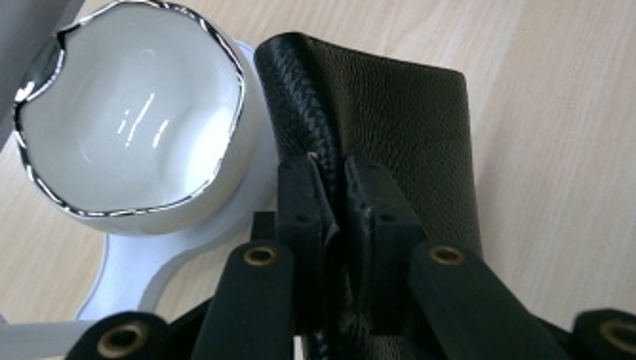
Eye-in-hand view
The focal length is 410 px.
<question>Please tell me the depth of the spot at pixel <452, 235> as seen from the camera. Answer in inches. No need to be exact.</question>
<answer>Approx. 7 inches</answer>
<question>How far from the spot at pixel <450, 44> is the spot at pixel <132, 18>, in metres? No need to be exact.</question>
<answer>Approx. 0.19 metres</answer>
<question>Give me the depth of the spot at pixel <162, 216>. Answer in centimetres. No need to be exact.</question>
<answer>Approx. 20 centimetres</answer>
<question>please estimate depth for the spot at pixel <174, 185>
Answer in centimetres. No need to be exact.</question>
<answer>Approx. 28 centimetres</answer>
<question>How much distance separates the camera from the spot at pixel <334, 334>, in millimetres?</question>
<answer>Approx. 91 millimetres</answer>
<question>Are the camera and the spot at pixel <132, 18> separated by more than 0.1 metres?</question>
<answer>Yes</answer>
